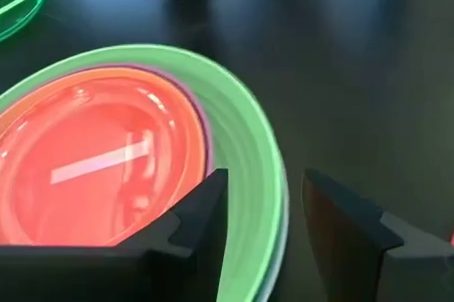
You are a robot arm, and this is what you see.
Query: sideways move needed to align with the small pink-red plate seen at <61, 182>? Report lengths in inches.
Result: 5.5 inches to the left
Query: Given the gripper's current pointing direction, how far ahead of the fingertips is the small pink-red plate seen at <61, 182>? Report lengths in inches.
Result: approx. 4.5 inches
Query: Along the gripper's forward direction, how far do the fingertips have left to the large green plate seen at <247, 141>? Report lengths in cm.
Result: approx. 10.9 centimetres
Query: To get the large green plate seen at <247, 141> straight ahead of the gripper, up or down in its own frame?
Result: down
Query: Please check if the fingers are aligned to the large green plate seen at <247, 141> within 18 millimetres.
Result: nope
